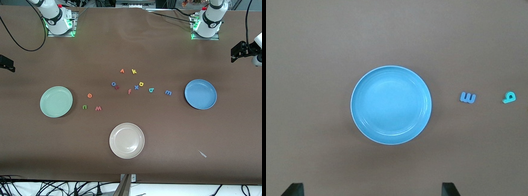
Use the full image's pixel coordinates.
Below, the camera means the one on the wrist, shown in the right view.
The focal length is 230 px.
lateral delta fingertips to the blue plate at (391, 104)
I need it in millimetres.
right: 18 mm
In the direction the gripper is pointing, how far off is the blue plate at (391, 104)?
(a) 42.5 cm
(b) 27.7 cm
a
